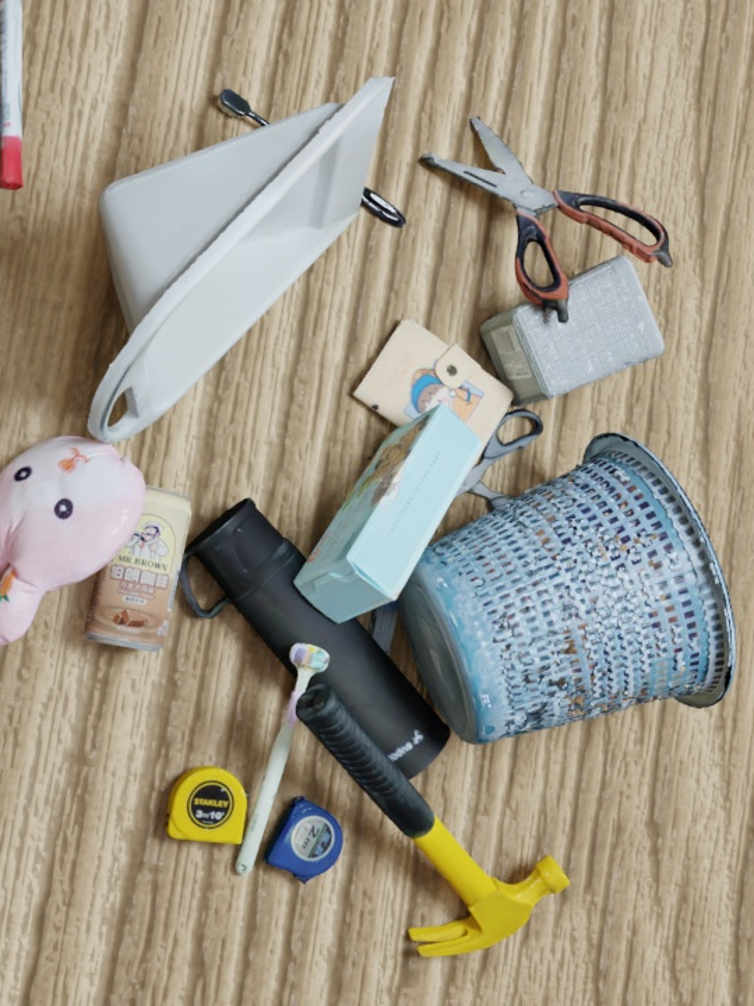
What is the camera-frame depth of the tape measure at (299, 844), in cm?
98.9
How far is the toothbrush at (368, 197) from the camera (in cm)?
102.7
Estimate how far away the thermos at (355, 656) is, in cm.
98.3
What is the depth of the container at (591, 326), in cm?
106.5
